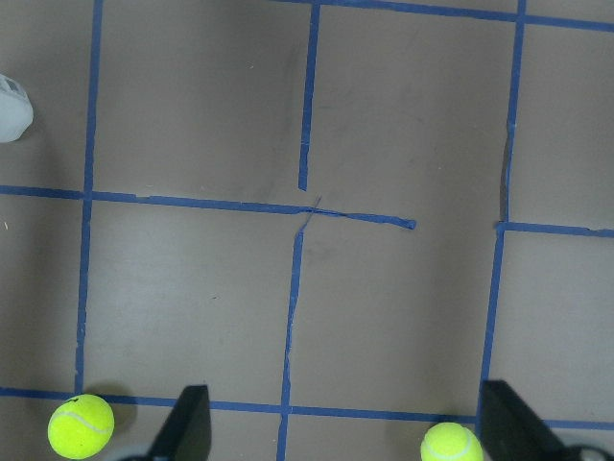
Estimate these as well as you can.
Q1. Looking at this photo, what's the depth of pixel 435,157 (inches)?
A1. About 20.3 in

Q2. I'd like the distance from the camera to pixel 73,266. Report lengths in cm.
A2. About 51.3 cm

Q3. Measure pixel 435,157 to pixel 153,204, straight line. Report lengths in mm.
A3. About 328 mm

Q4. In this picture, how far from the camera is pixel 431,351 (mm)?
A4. About 533 mm

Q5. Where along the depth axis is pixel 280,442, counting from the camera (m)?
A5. About 0.534 m

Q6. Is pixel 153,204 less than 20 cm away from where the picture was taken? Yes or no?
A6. No

